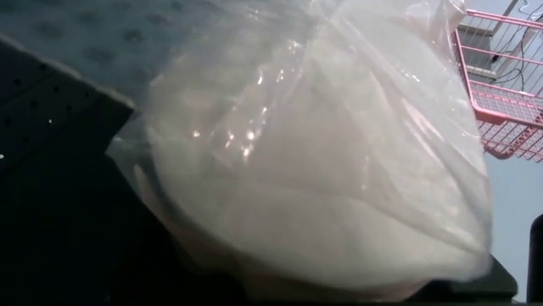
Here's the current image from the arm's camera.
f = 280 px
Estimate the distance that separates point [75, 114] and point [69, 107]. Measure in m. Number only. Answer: 0.009
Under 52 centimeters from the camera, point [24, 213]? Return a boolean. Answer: True
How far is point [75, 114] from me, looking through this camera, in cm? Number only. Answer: 29.6
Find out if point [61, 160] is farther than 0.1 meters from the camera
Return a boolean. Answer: True
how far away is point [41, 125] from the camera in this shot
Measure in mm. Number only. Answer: 268
